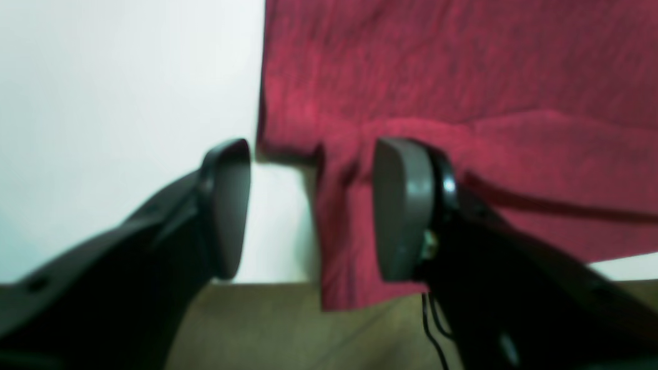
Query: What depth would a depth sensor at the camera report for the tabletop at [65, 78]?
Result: Around 11.4 centimeters.
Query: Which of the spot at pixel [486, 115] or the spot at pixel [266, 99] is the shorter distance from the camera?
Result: The spot at pixel [266, 99].
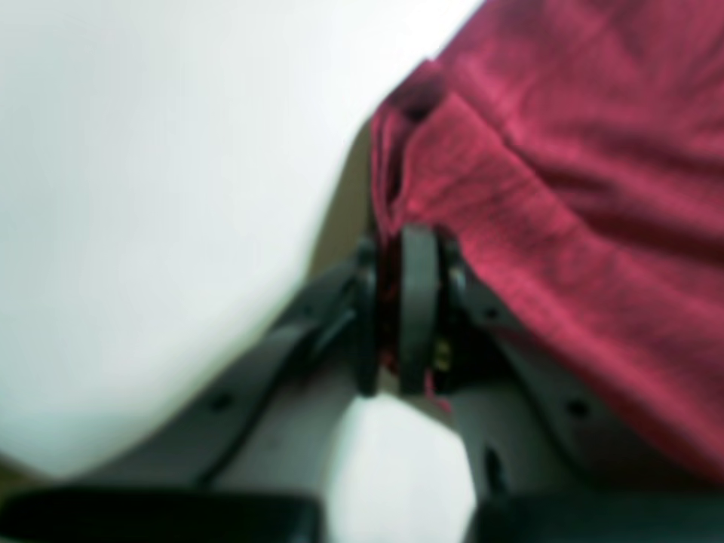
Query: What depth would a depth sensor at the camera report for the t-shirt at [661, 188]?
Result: Around 13.8 centimeters.
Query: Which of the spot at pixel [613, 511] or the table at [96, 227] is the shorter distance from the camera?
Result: The spot at pixel [613, 511].
